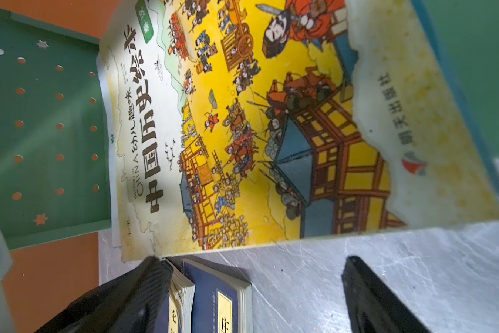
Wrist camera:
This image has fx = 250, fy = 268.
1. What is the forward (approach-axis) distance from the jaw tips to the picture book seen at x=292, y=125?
around 3.8 cm
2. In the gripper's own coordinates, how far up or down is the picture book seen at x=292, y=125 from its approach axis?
up by 4.0 cm
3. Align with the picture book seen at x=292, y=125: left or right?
right
